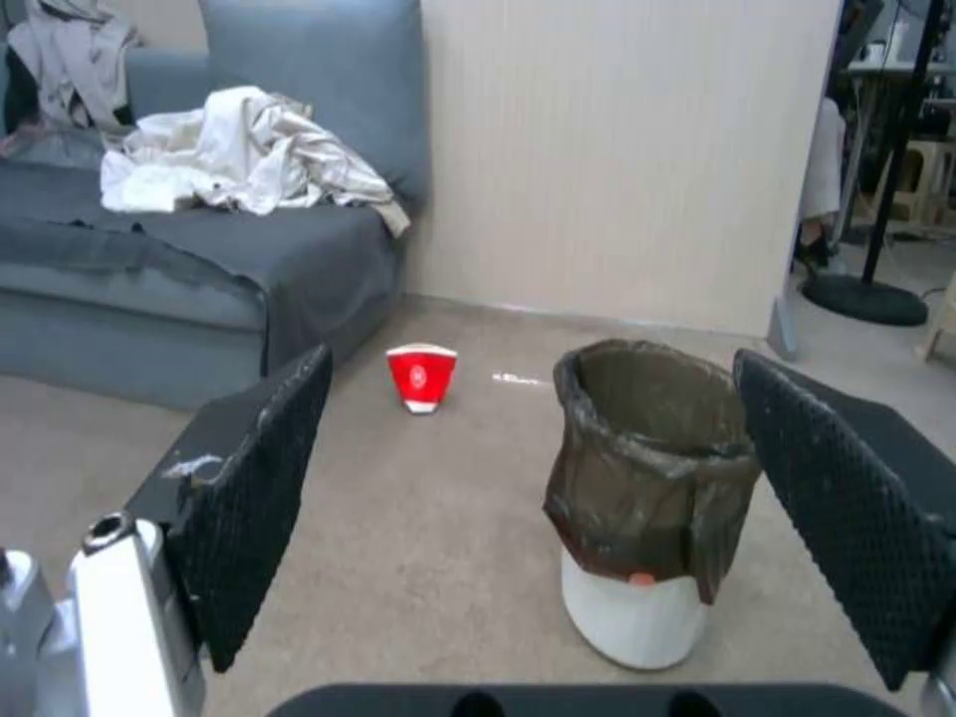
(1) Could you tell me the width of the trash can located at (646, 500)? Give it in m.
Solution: 0.23 m
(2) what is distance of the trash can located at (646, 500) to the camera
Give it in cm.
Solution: 52 cm
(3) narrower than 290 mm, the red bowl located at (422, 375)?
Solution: Yes
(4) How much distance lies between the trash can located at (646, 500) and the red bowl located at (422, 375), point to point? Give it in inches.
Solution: 24 in
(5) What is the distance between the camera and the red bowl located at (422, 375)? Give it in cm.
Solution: 103 cm
